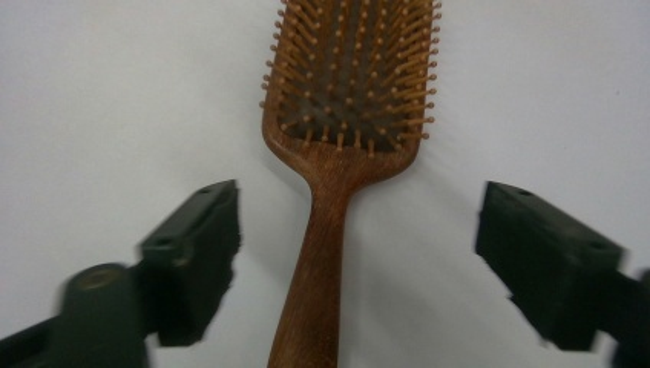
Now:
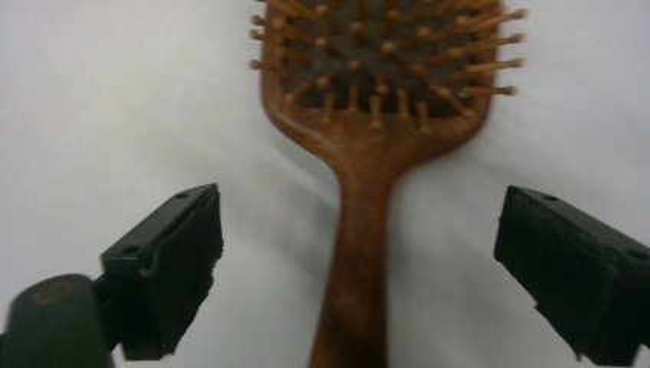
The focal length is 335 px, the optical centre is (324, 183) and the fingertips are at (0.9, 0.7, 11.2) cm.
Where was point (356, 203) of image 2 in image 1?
[323, 205]
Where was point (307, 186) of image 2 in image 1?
[286, 198]
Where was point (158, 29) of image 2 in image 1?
[191, 77]
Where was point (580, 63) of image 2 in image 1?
[476, 126]
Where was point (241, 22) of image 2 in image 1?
[251, 79]
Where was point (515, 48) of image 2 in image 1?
[433, 111]
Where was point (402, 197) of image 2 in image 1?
[356, 209]
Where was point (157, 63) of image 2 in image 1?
[186, 100]
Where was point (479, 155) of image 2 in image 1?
[411, 184]
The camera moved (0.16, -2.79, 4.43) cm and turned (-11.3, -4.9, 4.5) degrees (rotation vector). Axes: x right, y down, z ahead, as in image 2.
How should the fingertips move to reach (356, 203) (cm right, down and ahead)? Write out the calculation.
In image 1: (323, 205)
Lens distortion: small
Without the rotation = (323, 205) rotated by (11.3, 4.9, -4.5) degrees = (351, 138)
Parallax in y = 138 − 203 = -65 px
Pixels from centre = 138 − 183 = -45 px
Depth = (focal length × move down − pixels from centre × move ahead) / parallax = (335 × (-2.79) − (-45) × 4.43) / (-65) = (-934.65 − (-199.35)) / (-65) = -735.3 / (-65) = 11.3 cm
Right of the camera = (x − centre x) × depth / focal length = (356 − 324) × 11.3 / 335 = 1.1 cm
Down from the camera = (y − centre y) × depth / focal length = (203 − 183) × 11.3 / 335 = 0.7 cm
From the fingertips = (right, down, depth) − fingertips = (1.1, 0.7, 11.3) − (0.9, 0.7, 11.2) = (0.2, 0.0, 0.1) cm
Between the fingers? yes
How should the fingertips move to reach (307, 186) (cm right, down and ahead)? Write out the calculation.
In image 1: (286, 198)
Lens distortion: small
Without the rotation = (286, 198) rotated by (11.3, 4.9, -4.5) degrees = (313, 133)
Parallax in y = 133 − 186 = -53 px
Pixels from centre = 133 − 183 = -50 px
Depth = (focal length × move down − pixels from centre × move ahead) / parallax = (335 × (-2.79) − (-50) × 4.43) / (-53) = (-934.65 − (-221.5)) / (-53) = -713.15 / (-53) = 13.5 cm
Right of the camera = (x − centre x) × depth / focal length = (307 − 324) × 13.5 / 335 = -0.7 cm
Down from the camera = (y − centre y) × depth / focal length = (186 − 183) × 13.5 / 335 = 0.1 cm
From the fingertips = (right, down, depth) − fingertips = (-0.7, 0.1, 13.5) − (0.9, 0.7, 11.2) = (-1.6, -0.6, 2.3) cm
Between the fingers? no
